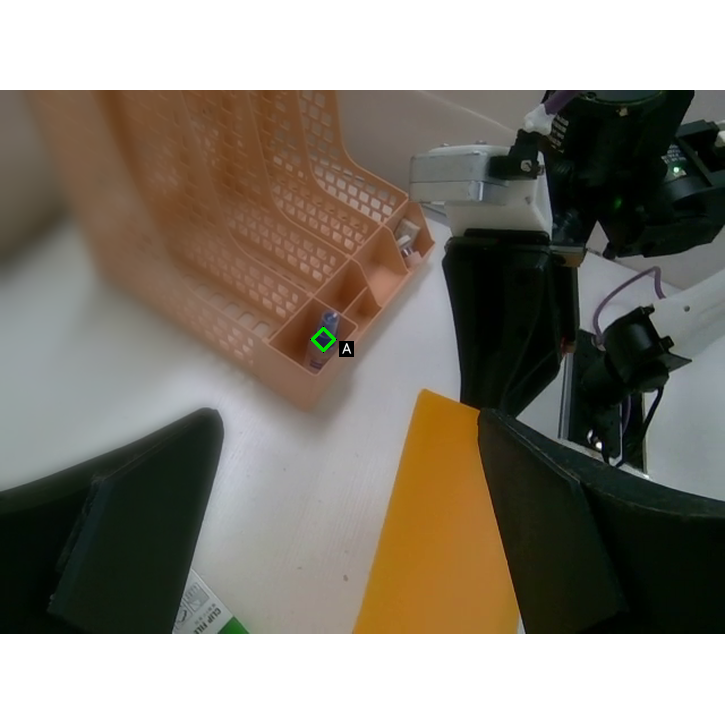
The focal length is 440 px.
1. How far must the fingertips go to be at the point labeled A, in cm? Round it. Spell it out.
Thirty centimetres
